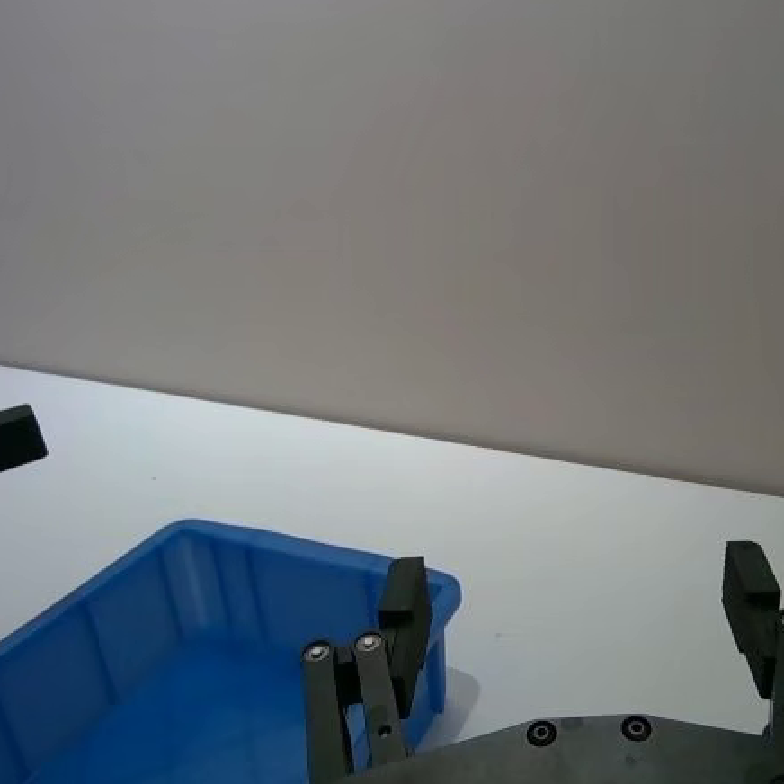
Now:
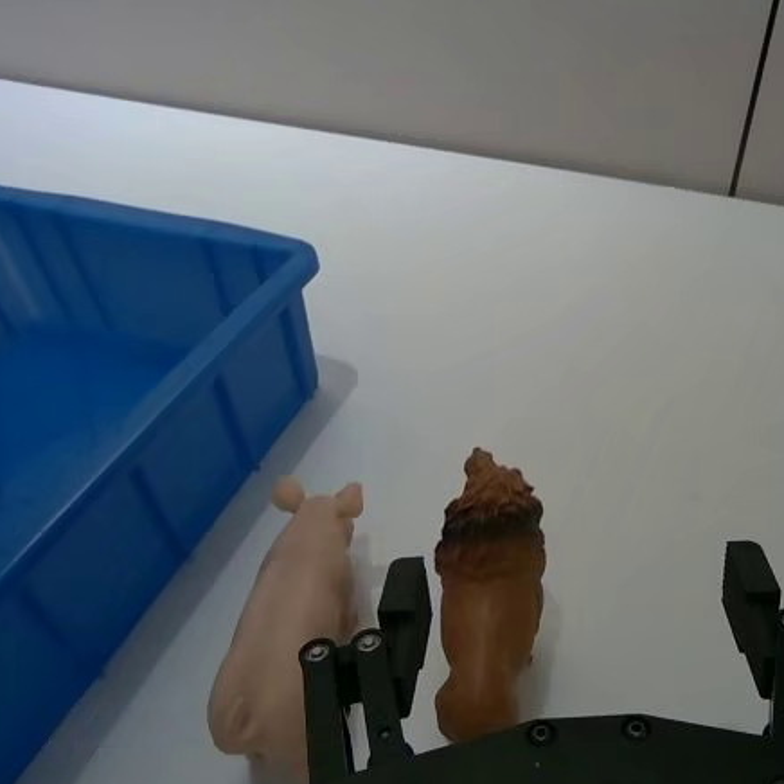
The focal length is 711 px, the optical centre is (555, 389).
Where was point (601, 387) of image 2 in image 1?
[702, 699]
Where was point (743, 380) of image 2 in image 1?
out of view
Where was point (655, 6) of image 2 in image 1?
[720, 347]
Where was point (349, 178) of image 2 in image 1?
[458, 484]
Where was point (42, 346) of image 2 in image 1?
[208, 655]
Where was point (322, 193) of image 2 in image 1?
[436, 498]
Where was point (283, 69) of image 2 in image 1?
[404, 388]
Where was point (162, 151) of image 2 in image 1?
[300, 459]
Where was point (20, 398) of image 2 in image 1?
[191, 709]
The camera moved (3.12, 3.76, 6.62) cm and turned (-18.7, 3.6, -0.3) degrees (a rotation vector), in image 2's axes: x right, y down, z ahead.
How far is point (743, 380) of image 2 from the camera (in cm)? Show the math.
In image 1: out of view, so can't triangulate
Depth: about 36.8 cm
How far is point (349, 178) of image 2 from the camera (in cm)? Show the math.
In image 1: (458, 484)
Lens distortion: small
Without the rotation = (458, 484) rotated by (18.7, -3.6, 0.3) degrees = (411, 249)
Parallax in y = 249 - 178 = 71 px
Pixels from centre = 249 - 389 = -140 px
Depth = (focal length * move down - pixels from centre * move ahead) / parallax = (711 * 3.76 - (-140) * 6.62) / 71 = (2673.36 - (-926.8)) / 71 = 3600.16 / 71 = 50.7 cm
